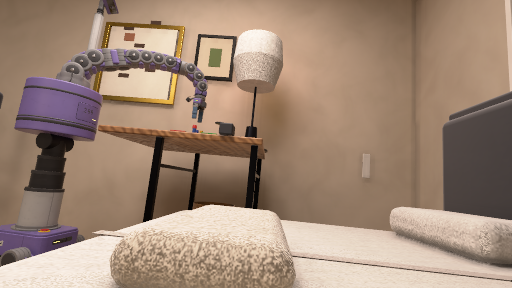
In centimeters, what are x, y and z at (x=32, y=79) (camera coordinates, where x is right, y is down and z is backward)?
(-108.6, -31.3, -124.2)

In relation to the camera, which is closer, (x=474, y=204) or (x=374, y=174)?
(x=474, y=204)

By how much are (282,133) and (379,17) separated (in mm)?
1396

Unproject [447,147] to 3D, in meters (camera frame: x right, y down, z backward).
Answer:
(1.055, 0.019, -1.409)

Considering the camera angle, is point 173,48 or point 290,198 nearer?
point 290,198

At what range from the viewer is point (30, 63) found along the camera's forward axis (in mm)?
2435

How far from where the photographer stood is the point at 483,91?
1483mm

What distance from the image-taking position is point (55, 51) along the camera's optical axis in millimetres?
2441

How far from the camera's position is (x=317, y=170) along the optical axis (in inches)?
84.52

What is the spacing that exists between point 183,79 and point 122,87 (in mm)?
558

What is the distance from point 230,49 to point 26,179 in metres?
2.15

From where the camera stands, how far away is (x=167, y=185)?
219.0 cm

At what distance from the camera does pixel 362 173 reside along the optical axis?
2.11 meters

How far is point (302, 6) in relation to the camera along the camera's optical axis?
93.95 inches

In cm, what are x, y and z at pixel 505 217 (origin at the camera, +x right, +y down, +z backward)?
(100.7, 29.7, -103.2)

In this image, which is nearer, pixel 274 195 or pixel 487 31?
pixel 487 31

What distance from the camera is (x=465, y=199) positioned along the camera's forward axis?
4.098 feet

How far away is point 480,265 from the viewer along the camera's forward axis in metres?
0.75

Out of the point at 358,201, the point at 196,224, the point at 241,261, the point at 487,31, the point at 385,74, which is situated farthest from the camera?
the point at 385,74

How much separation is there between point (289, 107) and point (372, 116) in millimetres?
712

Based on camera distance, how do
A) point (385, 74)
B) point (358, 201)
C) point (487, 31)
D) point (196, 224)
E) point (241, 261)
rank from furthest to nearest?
point (385, 74)
point (358, 201)
point (487, 31)
point (196, 224)
point (241, 261)

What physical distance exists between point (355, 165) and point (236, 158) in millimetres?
1002

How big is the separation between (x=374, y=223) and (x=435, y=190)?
50.6 cm
